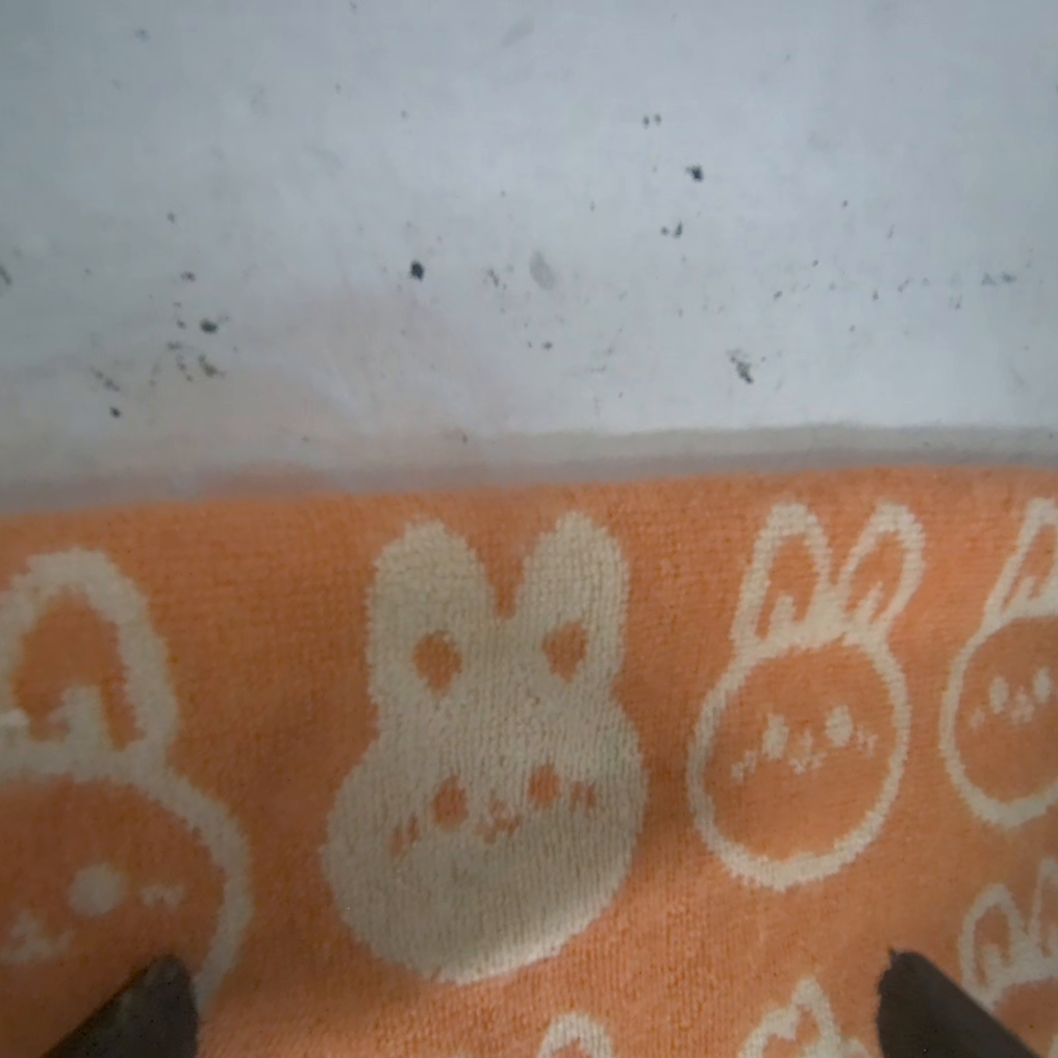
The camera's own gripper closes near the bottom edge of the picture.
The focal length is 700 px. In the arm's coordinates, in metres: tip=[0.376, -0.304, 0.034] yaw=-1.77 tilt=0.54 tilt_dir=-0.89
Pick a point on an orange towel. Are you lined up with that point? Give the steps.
Orange towel: at (484, 758)
Spot straight below the gripper: (497, 947)
Gap right in the picture ≈ -0.002 m
Gap up in the picture ≈ 0.028 m
Picture right, in the arm's axes = (cos(yaw), sin(yaw)) = (cos(-1.77), sin(-1.77)) = (-0.198, -0.980)
Picture up, in the arm's axes = (-sin(yaw), cos(yaw)) = (0.980, -0.198)
Move = gap right · picture right + gap up · picture up = -0.002 · (-0.198, -0.980) + 0.028 · (0.980, -0.198) = (0.028, -0.004) m
Target = tip + move = (0.376, -0.304) + (0.028, -0.004) = (0.404, -0.308) m
Distance to move = √(0.028² + (-0.004)²) = 0.028 m
Lined up (within 0.02 m)? 0.028 ≥ 0.02, so no
